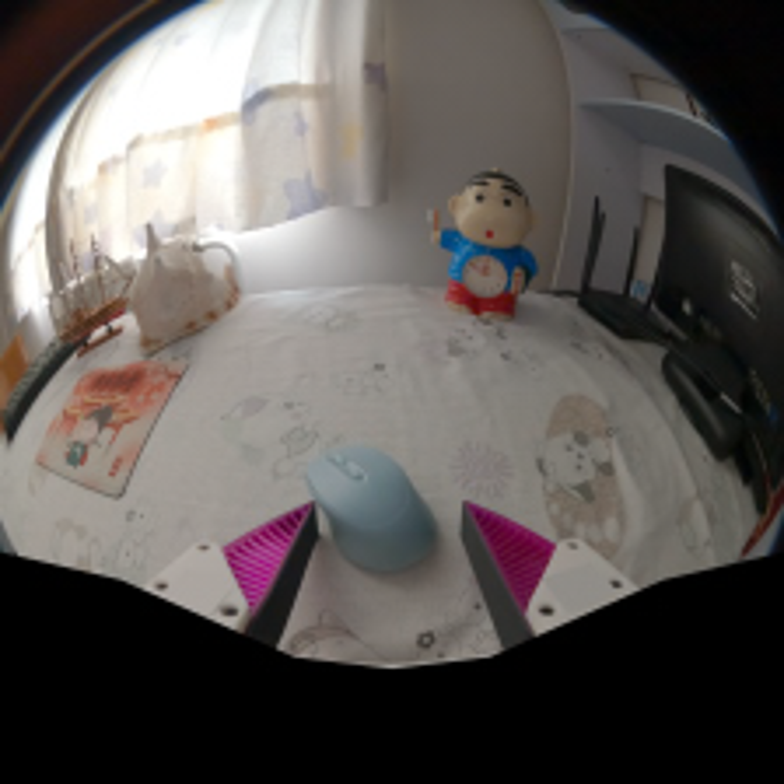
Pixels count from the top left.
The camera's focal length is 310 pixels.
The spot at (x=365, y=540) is 1 inch above the table.
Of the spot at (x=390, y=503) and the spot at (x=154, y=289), the spot at (x=390, y=503) is lower.
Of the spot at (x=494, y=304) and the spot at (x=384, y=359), the spot at (x=494, y=304) is higher.
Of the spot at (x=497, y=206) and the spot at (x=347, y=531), the spot at (x=497, y=206) is higher.
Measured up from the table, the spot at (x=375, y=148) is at 10 inches.
